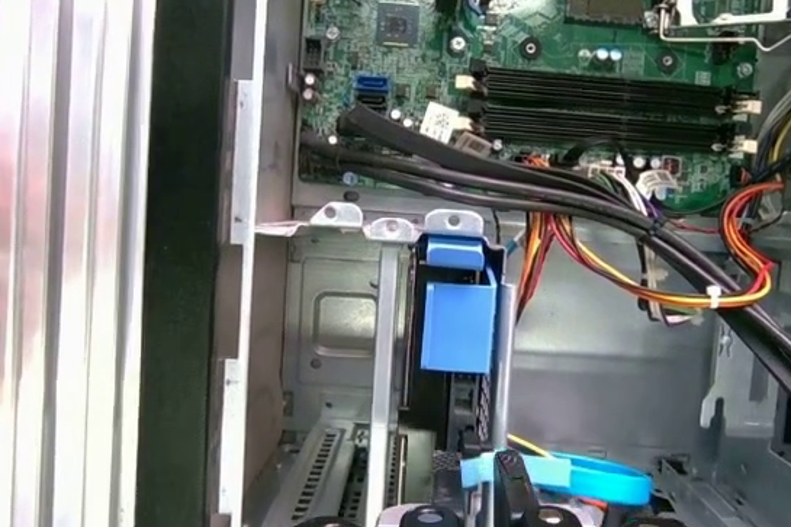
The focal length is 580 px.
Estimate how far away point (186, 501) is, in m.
0.15
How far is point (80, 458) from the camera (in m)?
0.33
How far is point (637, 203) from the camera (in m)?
0.27
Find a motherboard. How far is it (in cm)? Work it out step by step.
Pixel: (489, 19)
Edge pixels: (306, 17), (755, 54)
Apparent span = √((755 - 306)² + (54 - 17)²) = 451 px
Real span ≈ 24.2 cm
Distance from the camera = focal length · real span / apparent span = 580 · 24.2 / 451 = 31.1 cm
